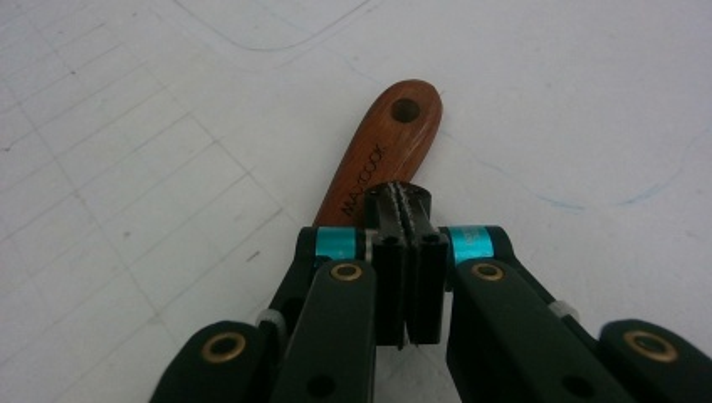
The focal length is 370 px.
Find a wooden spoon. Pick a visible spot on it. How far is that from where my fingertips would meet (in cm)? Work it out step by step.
Where the fingertips would meet: at (384, 228), depth ≈ 11.2 cm
Wooden spoon: at (382, 160), depth ≈ 9.7 cm
Forward = object depth - fingertip depth = 9.7 - 11.2 = -1.5 cm
Right of the fingertips ≈ -0.2 cm
Down from the fingertips ≈ -1.9 cm
Distance = √(forward² + right² + down²) = √((-1.5)² + (-0.2)² + (-1.9)²) = 2.4 cm
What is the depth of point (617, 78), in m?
0.13
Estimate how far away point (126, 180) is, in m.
0.12
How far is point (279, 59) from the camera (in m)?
0.15
